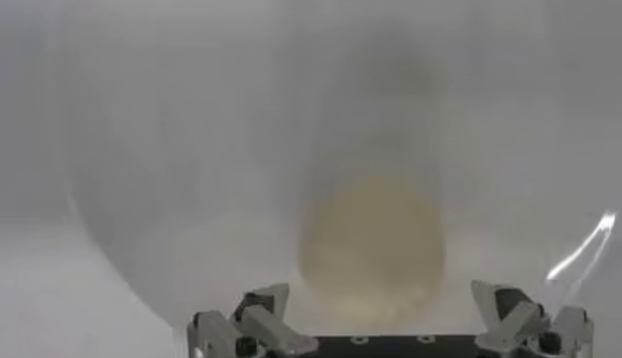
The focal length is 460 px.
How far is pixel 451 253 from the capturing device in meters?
0.258

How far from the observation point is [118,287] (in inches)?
9.72

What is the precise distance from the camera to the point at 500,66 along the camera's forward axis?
0.836 feet

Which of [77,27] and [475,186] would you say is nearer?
[77,27]

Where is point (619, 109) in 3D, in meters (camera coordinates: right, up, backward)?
(0.190, 0.043, -0.264)

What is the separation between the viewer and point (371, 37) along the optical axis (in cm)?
24.8

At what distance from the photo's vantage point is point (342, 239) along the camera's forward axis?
0.252 metres

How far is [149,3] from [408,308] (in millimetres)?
209

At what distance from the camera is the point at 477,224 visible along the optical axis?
25.9cm

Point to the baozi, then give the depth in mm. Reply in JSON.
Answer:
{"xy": [371, 248], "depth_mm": 254}

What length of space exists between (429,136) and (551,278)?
0.385ft

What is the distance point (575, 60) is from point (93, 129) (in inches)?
10.44

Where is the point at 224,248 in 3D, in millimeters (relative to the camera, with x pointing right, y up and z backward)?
(-44, -36, -248)

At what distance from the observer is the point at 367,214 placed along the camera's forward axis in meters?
0.253

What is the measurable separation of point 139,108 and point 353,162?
0.364 feet

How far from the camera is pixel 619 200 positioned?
0.268 m

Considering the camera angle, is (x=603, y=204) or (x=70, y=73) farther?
(x=603, y=204)
